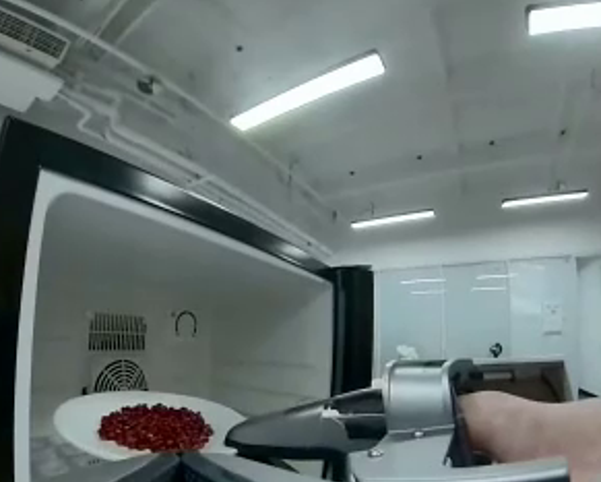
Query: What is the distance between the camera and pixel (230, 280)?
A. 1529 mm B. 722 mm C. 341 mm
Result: C
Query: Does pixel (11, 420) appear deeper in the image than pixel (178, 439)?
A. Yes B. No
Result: B
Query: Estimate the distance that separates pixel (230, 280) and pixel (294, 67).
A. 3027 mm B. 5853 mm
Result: A
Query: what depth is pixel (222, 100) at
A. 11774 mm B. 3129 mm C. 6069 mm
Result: B
